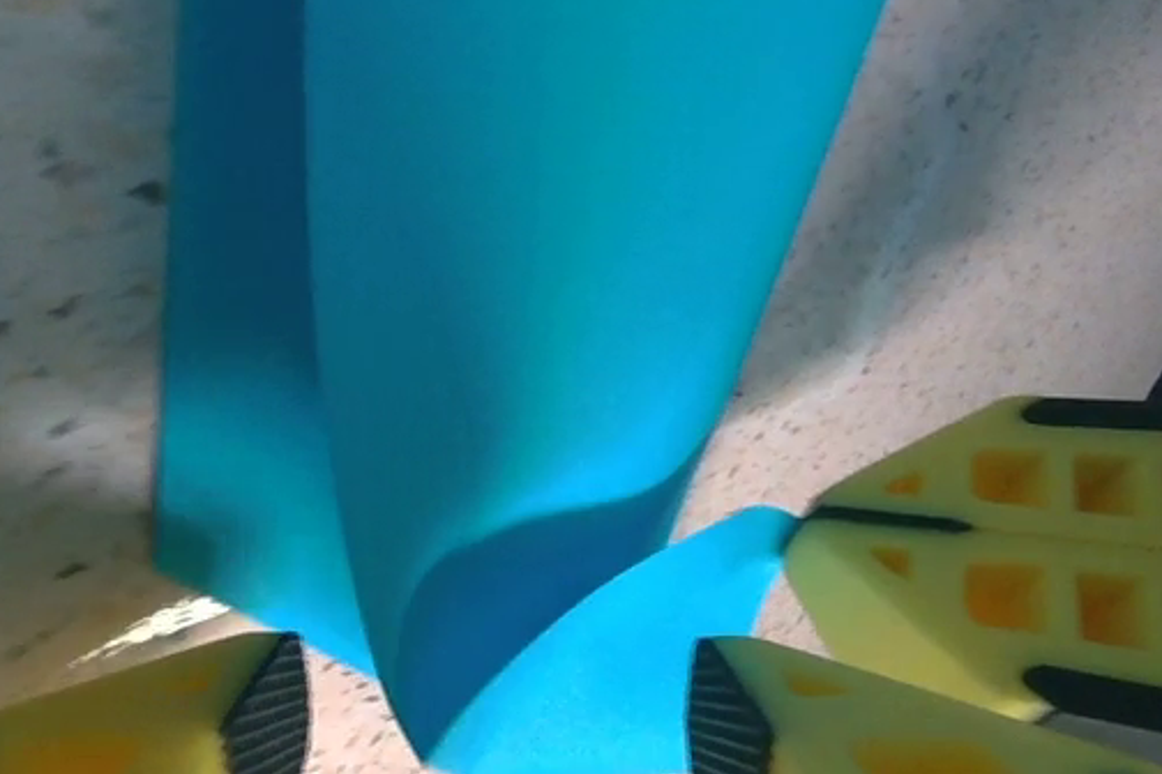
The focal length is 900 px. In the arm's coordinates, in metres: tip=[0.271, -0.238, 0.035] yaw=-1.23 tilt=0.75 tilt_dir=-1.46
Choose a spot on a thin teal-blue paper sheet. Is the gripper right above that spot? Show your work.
Thin teal-blue paper sheet: at (522, 51)
Where the gripper would land: (385, 569)
Gap right in the image ≈ 0.023 m
Gap up in the image ≈ 0.054 m
Image right, in the arm's axes = (cos(yaw), sin(yaw)) = (cos(-1.23), sin(-1.23)) = (0.334, -0.942)
Image up, in the arm's axes = (-sin(yaw), cos(yaw)) = (0.942, 0.334)
Move = gap right · image right + gap up · image up = 0.023 · (0.334, -0.942) + 0.054 · (0.942, 0.334) = (0.059, -0.004) m
Goal = tip + move = (0.271, -0.238) + (0.059, -0.004) = (0.330, -0.242) m
Distance to move = √(0.059² + (-0.004)²) = 0.059 m
Lined up (within 0.02 m)? 0.059 ≥ 0.02, so no
